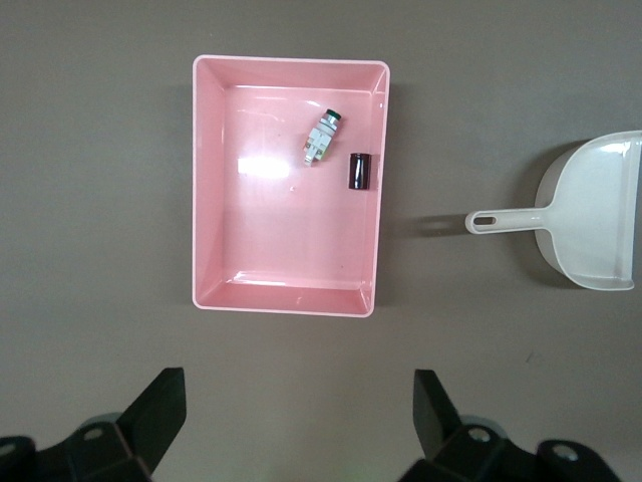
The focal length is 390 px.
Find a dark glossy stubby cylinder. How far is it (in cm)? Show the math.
Location: (359, 161)
Edges: (358, 189), (361, 153)
Apparent span = √((361 - 358)² + (189 - 153)²) = 36 px
True span ≈ 5.2 cm
Distance = focal length · true span / apparent span = 390 · 5.2 / 36 = 56.3 cm
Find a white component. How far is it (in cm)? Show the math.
Location: (319, 138)
Edges: (307, 164), (333, 111)
Apparent span = √((333 - 307)² + (164 - 111)²) = 59 px
True span ≈ 8.3 cm
Distance = focal length · true span / apparent span = 390 · 8.3 / 59 = 54.9 cm
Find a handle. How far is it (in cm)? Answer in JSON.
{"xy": [505, 220], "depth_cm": 52.6}
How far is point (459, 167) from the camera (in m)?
0.583
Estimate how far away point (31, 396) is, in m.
0.645
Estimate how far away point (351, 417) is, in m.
0.640
